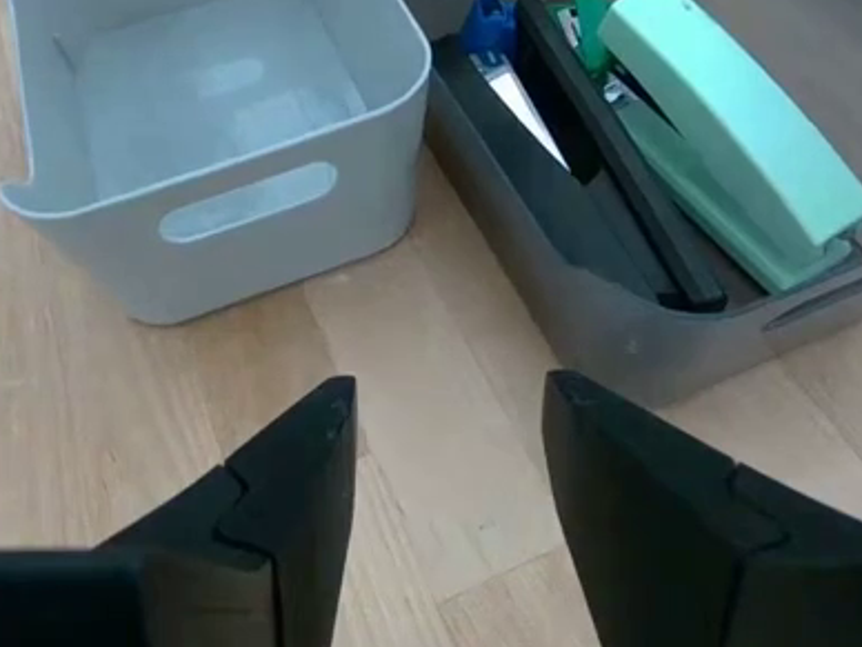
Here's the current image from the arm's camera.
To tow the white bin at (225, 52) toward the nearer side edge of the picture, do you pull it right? no
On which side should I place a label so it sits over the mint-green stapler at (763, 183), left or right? right
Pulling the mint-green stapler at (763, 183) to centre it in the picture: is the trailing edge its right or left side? right
